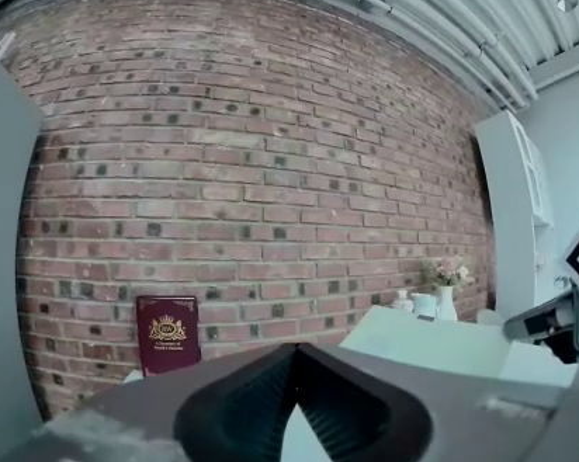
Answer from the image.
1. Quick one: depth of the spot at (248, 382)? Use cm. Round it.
around 6 cm
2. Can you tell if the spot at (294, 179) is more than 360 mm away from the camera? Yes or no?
yes
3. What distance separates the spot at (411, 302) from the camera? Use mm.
around 641 mm
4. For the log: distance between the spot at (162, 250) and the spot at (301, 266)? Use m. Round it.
around 0.41 m
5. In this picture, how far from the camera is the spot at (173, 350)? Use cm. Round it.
around 46 cm
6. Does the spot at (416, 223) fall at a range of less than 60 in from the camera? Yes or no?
yes
